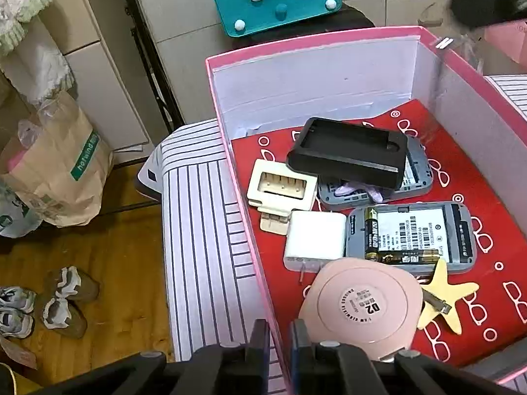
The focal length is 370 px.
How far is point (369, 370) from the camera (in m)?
0.087
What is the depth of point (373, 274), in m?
0.231
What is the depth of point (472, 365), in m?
0.211
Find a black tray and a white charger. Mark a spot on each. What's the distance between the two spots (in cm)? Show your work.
Black tray: pixel (347, 152), depth ≈ 27.0 cm
White charger: pixel (313, 241), depth ≈ 26.0 cm
Gap across the image ≈ 7.3 cm
Depth gap = 27.0 - 26.0 = 1.0 cm
Distance = sqrt(gap across the image^2 + depth gap^2) = sqrt(7.3^2 + 1.0^2) = 7.4 cm
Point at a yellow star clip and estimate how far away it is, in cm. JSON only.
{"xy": [448, 300], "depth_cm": 22.2}
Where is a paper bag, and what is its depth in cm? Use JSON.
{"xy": [60, 165], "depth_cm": 87.5}
